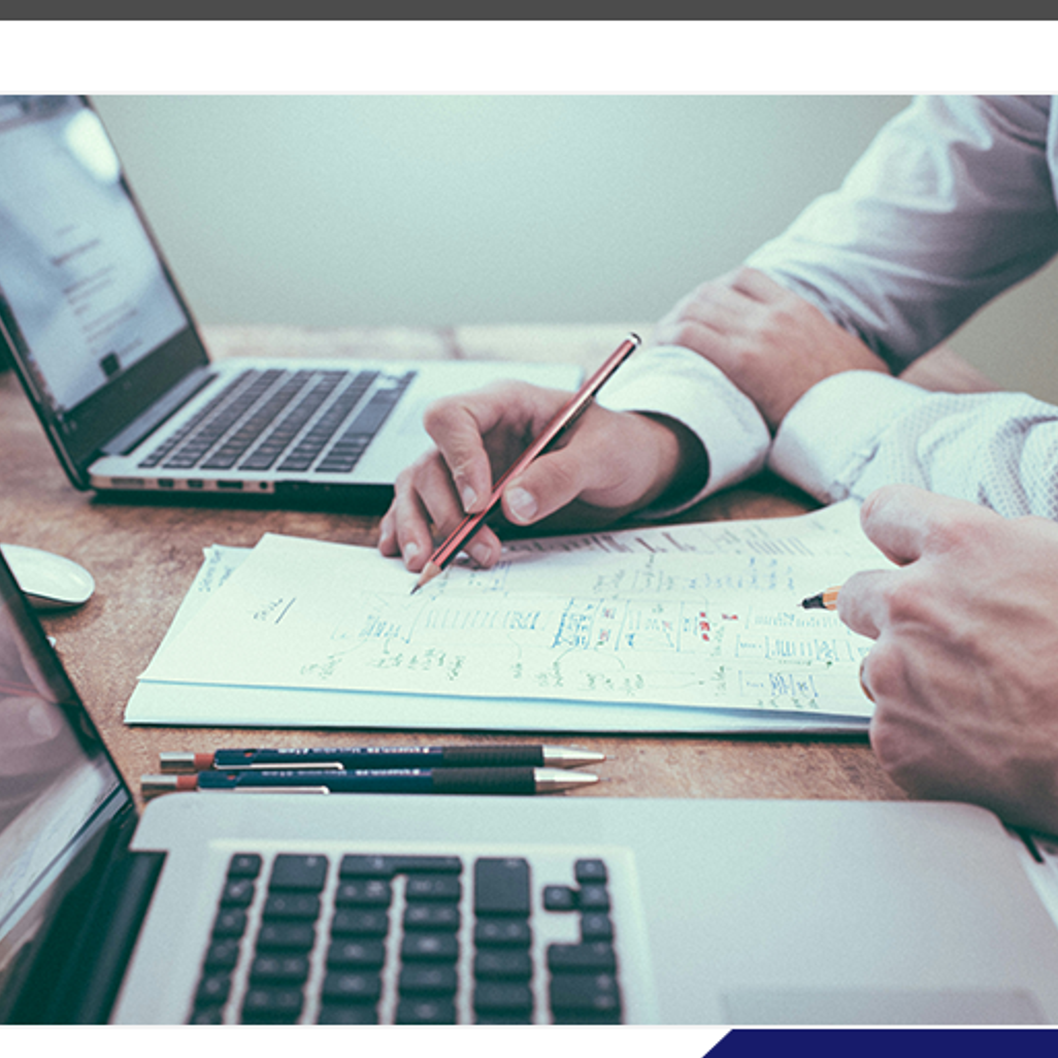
Prompt: Does the pencil sketch on paper fall at a range of less than 90 cm from the camera?
Response: Yes.

Prompt: how much farther is the spot at pixel (155, 502) compared to the laptop keyboard located at (407, 941)
Measure in centimeters.
Response: 28.4 cm.

Prompt: What distance is the spot at pixel (502, 842) from the camera at (centimeters)?
Response: 34.3 cm.

Prompt: What's the distance to the spot at pixel (669, 891) from the camera position (centimeters)?
Response: 33.3 cm.

Prompt: What's the distance from my viewpoint to the spot at pixel (702, 929) (centimeters)?
Response: 32.5 cm.

Prompt: What's the length of the vector from the laptop keyboard located at (407, 941) to the pencil sketch on paper located at (551, 621) (centimeters)?
Response: 17.2 cm.

Prompt: Measure the spot at pixel (155, 502) to the spot at pixel (669, 891), straight line. Measure in centimeters.
Response: 34.4 cm.

